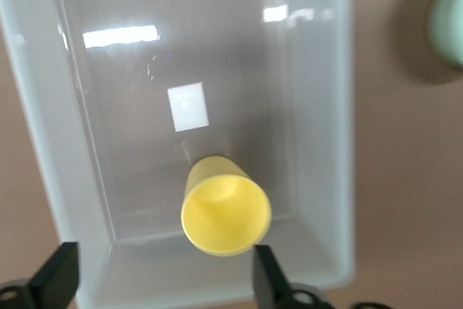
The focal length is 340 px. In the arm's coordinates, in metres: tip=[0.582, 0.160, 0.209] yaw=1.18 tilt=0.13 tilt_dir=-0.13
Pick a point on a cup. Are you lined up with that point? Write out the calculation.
Cup: pixel (226, 213)
Spot straight below the gripper: (172, 157)
Error right in the picture ~ 0.054 m
Error up in the picture ~ -0.053 m
Picture right, in the arm's axes = (cos(yaw), sin(yaw)) = (cos(1.18), sin(1.18)) = (0.381, 0.925)
Picture up, in the arm's axes = (-sin(yaw), cos(yaw)) = (-0.925, 0.381)
Move = error right * picture right + error up * picture up = 0.054 * (0.381, 0.925) + (-0.053) * (-0.925, 0.381) = (0.070, 0.030) m
Target = tip + move = (0.582, 0.160) + (0.070, 0.030) = (0.652, 0.190) m
Distance to move = sqrt(0.070**2 + 0.030**2) = 0.076 m
Lined up (within 0.02 m)? 0.076 >= 0.02, so no
